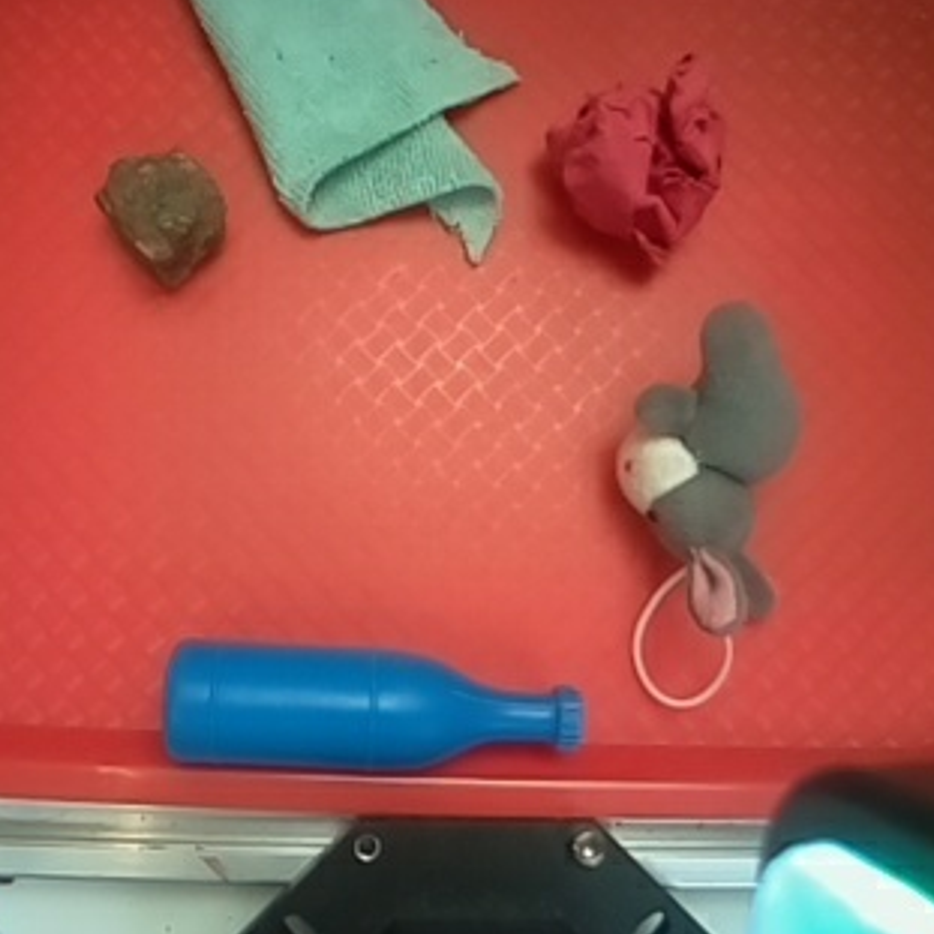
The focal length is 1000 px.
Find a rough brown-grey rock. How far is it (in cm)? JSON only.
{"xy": [163, 217], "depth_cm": 25.5}
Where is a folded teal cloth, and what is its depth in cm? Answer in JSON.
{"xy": [340, 76], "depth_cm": 27.2}
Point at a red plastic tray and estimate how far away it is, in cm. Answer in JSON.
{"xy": [85, 566], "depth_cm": 27.4}
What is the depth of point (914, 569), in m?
0.277
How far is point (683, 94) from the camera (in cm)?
25.0
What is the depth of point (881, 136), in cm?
28.7
